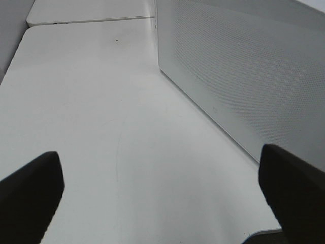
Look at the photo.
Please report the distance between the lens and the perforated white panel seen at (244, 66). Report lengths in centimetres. Approx. 32.7 cm.
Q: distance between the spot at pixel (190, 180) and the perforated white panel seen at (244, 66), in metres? Approx. 0.183 m.
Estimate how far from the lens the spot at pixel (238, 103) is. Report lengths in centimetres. Approx. 36.9 cm.
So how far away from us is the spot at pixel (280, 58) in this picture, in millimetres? Approx. 275 mm.
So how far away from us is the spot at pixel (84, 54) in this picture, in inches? Approx. 23.5 in.
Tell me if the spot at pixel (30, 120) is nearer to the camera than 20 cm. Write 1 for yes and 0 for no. 0
